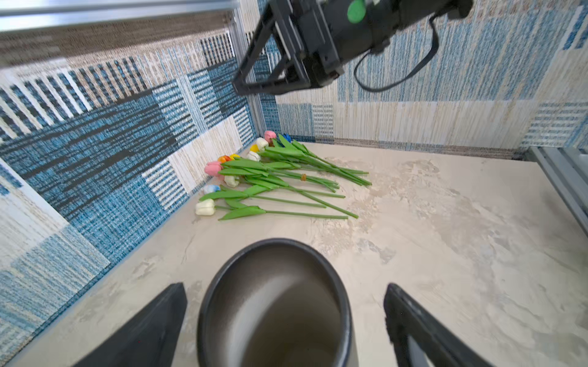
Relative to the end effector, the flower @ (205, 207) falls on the left.
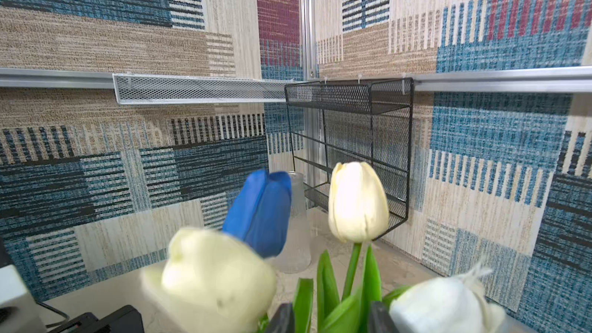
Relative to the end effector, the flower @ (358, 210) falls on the right.
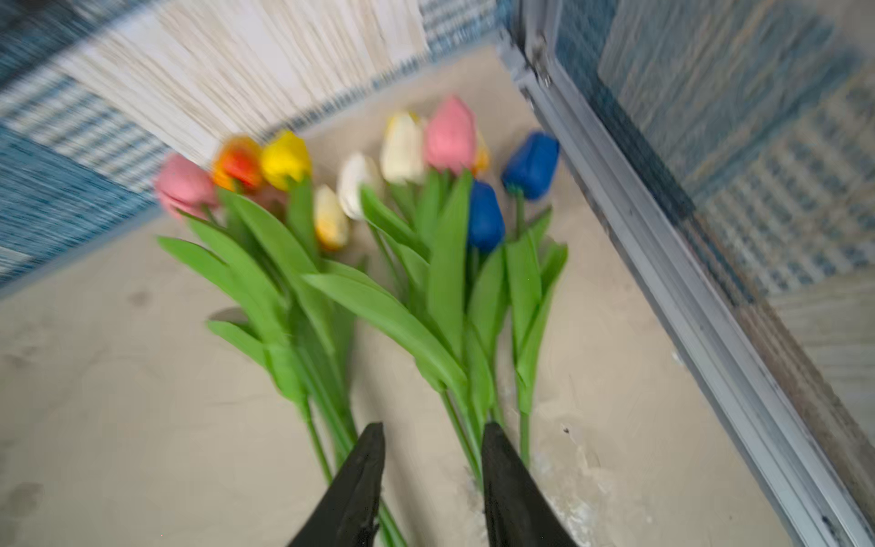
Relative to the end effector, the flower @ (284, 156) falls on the left.
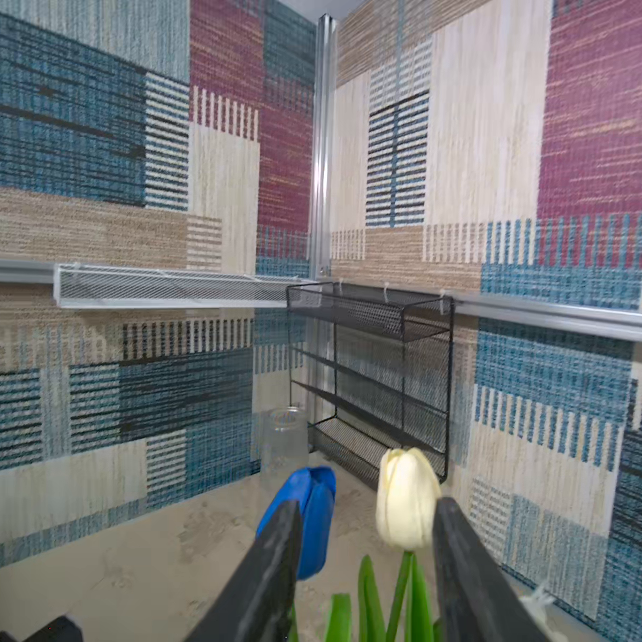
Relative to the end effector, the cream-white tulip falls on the right.
